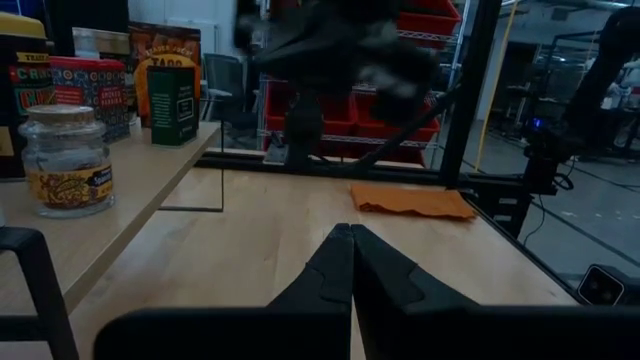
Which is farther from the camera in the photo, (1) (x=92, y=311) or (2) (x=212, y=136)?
(2) (x=212, y=136)

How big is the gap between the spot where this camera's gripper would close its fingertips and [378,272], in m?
0.04

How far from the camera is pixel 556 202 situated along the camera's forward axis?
3.17m

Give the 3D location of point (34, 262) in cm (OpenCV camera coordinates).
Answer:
(-10.2, 2.8, 11.4)

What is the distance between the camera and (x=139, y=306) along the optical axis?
13.03 inches

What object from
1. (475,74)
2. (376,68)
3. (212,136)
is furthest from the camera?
(475,74)

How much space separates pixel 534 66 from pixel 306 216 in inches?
205.12

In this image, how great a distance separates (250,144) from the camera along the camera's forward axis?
351.9cm

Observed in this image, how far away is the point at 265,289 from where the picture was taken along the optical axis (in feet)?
1.23

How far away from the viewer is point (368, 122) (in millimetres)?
2182

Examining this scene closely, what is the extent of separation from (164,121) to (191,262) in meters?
0.18

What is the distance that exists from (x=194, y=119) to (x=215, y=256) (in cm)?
17.8

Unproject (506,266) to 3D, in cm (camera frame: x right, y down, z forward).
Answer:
(27.2, 12.2, 47.5)

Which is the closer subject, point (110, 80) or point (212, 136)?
point (110, 80)

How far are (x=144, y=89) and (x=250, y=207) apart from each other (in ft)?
0.84

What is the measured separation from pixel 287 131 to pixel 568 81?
525.6cm

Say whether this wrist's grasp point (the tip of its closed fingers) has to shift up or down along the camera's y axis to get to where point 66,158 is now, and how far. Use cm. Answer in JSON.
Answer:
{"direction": "up", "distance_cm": 3.4}

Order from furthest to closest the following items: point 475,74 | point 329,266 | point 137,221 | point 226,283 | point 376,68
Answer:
point 475,74 > point 226,283 > point 376,68 > point 137,221 > point 329,266

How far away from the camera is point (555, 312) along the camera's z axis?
35mm

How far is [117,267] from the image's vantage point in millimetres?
385

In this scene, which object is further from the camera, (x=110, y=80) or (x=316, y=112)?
(x=316, y=112)

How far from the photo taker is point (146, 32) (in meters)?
0.38

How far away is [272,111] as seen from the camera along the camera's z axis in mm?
2283

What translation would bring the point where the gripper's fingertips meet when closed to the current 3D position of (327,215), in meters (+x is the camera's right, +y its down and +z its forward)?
(-0.001, 0.037, 0.466)

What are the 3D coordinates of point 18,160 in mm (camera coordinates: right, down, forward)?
(-219, -17, 232)

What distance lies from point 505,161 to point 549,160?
11.164 ft

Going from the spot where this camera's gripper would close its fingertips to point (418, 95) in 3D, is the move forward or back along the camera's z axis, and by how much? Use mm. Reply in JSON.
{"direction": "forward", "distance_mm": 127}
